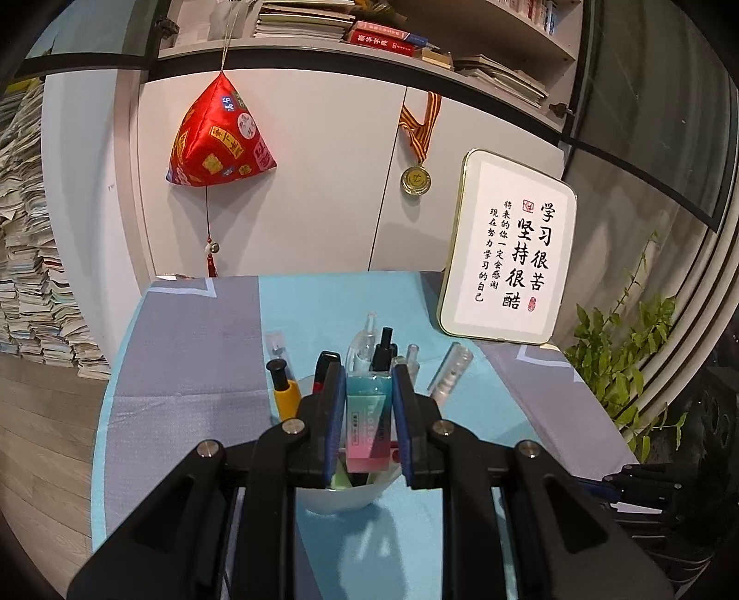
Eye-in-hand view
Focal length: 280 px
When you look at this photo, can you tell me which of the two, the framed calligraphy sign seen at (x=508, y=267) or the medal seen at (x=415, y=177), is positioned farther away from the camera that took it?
medal
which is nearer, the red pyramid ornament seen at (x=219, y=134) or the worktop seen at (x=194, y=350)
worktop
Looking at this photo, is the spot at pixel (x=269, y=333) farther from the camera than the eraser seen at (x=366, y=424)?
Yes
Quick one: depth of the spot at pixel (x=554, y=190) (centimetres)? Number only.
31.8
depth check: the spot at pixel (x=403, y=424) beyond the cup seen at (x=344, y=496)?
No
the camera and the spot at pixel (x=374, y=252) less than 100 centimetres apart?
Yes
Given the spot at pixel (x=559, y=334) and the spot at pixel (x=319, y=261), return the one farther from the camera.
spot at pixel (x=559, y=334)
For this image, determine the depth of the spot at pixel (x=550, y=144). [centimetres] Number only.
58.0
